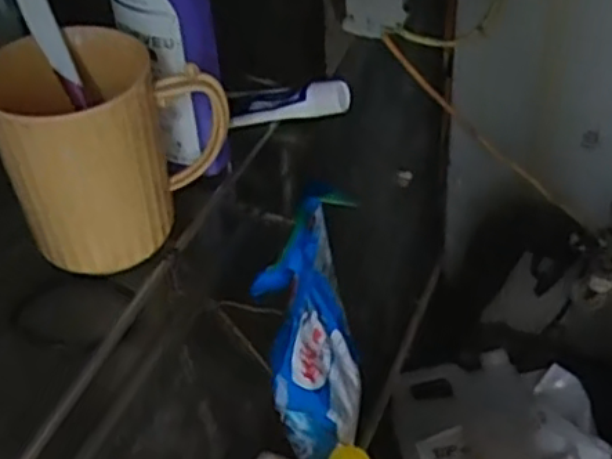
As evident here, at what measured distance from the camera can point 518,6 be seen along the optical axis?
1.163 metres

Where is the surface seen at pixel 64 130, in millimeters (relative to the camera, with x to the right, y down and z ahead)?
(-112, -46, 376)

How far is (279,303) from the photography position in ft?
1.985

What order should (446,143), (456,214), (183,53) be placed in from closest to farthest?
(183,53)
(446,143)
(456,214)

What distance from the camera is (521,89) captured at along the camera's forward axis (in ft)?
4.333

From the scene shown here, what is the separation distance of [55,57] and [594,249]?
2.967 feet

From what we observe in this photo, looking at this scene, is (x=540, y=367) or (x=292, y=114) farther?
(x=540, y=367)

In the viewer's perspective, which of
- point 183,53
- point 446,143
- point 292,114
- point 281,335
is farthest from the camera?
point 446,143

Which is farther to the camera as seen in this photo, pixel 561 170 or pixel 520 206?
pixel 561 170

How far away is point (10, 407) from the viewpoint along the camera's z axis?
508mm

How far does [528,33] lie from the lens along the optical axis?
1216mm

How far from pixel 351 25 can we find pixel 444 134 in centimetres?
52.3

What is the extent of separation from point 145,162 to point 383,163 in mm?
799

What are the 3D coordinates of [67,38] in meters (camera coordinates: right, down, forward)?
(-0.127, -0.102, 0.430)

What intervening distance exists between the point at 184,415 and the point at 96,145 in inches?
15.99

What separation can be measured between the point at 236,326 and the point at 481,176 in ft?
2.818

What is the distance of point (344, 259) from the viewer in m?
1.175

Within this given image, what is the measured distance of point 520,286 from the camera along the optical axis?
159.6 cm

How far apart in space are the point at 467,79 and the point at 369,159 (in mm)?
316

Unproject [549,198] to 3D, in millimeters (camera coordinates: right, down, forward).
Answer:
(332, -42, 1090)

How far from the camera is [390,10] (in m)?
0.786

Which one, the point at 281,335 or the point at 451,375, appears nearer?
the point at 281,335

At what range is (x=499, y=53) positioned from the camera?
1261 millimetres
